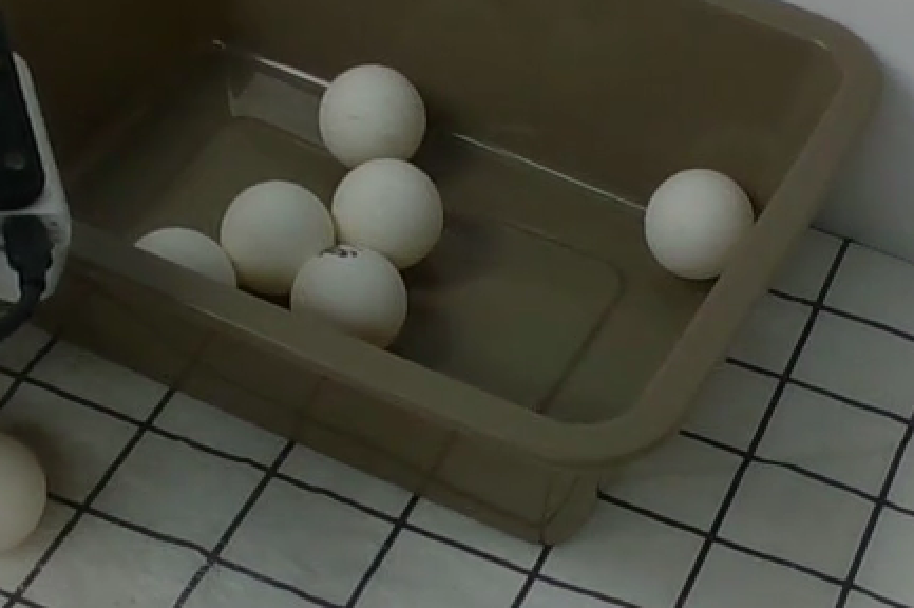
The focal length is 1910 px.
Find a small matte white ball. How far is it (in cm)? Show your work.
Position in the image: (372, 104)
Endpoints: (319, 116), (425, 116)
Size in the image = 425 - 319 = 106 px
True size ~ 3.9 cm
Distance = focal length * true size / size in the image = 1910 * 3.9 / 106 = 70.3 cm
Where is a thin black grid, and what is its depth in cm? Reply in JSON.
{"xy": [822, 305], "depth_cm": 70.9}
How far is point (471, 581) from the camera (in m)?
0.62
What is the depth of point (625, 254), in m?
0.72
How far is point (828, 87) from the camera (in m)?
0.66
